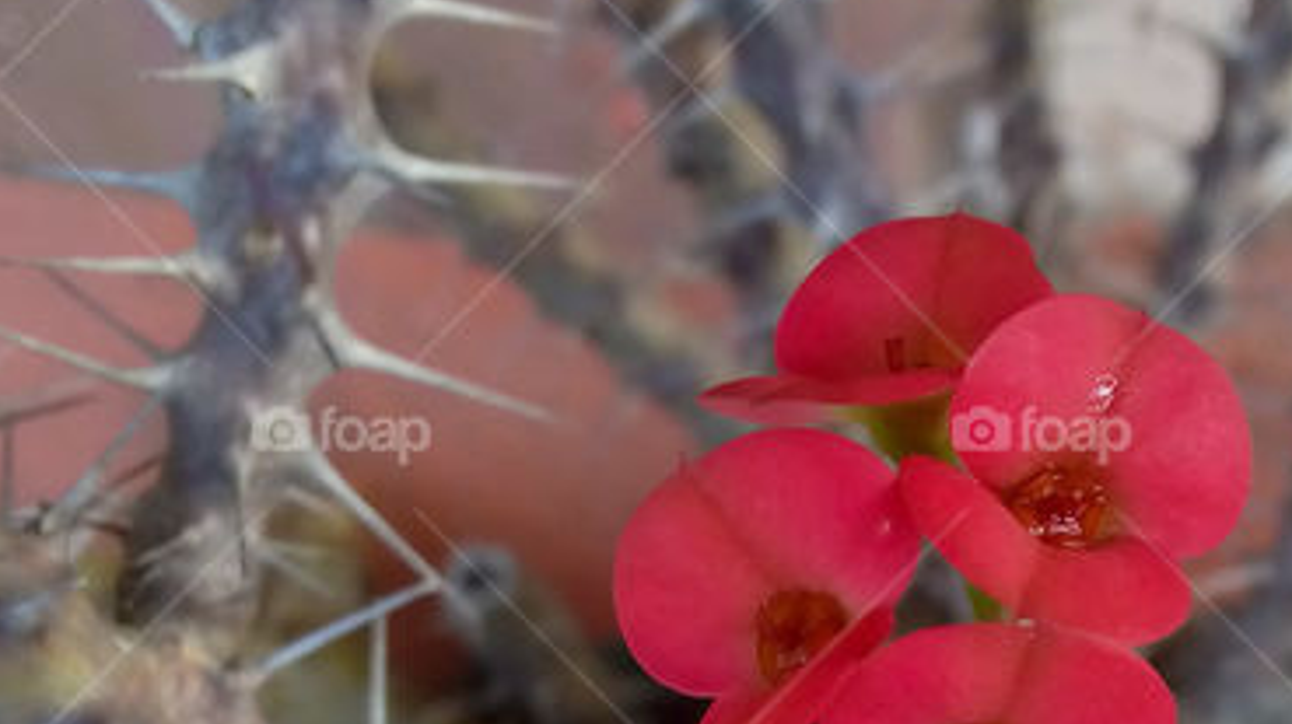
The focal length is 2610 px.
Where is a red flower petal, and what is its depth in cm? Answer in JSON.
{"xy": [1010, 697], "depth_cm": 12.7}
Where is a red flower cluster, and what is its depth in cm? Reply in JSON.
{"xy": [1013, 512], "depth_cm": 13.1}
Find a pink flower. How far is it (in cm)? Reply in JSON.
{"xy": [761, 592], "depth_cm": 13.2}
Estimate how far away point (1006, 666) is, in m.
0.127
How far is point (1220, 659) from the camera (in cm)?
14.9
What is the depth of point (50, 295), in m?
0.147
